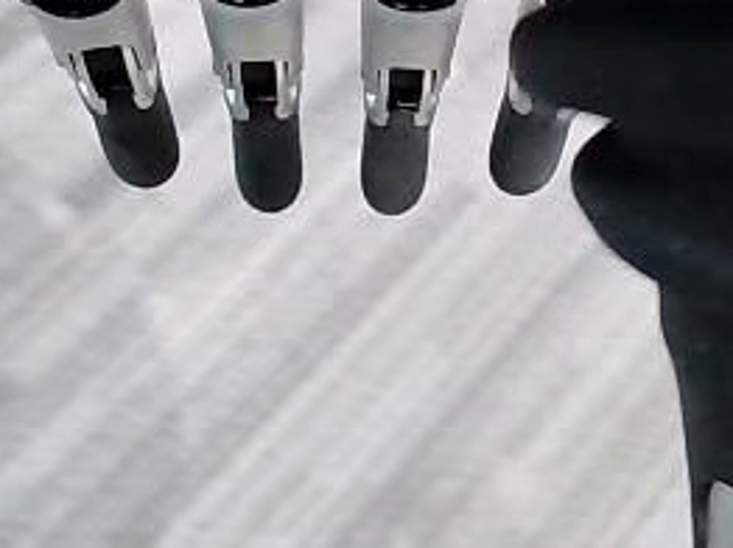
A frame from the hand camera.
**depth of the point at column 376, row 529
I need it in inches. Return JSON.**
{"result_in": 22.7}

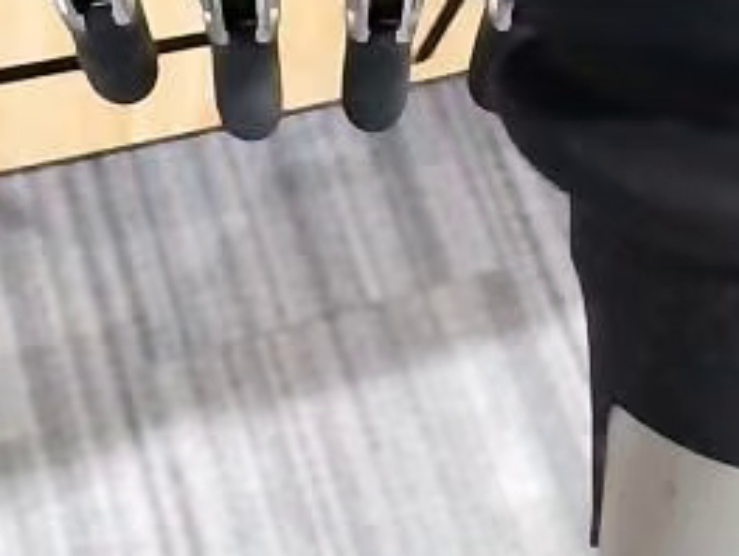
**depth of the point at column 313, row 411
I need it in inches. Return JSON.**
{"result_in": 24.9}

